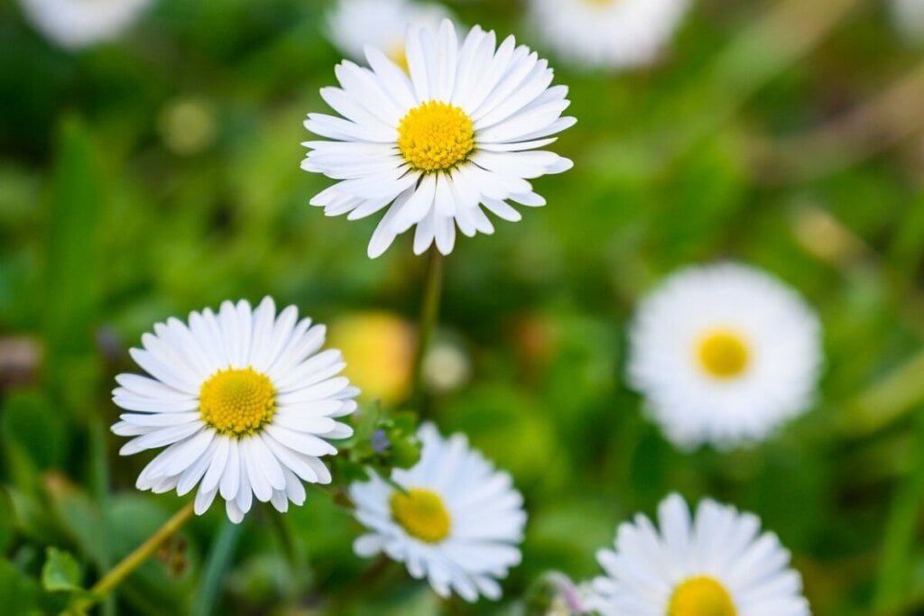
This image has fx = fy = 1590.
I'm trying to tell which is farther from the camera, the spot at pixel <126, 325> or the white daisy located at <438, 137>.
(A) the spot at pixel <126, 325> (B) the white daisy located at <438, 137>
(A)
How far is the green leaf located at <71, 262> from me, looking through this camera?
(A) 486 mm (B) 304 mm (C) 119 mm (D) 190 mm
(D)
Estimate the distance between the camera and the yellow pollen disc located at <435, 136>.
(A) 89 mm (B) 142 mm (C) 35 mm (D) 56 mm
(B)
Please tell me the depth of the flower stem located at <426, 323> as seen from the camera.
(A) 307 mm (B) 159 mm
(B)
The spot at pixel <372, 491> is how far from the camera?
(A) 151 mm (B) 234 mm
(A)
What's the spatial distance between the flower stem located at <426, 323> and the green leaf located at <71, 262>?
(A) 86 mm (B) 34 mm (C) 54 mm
(C)
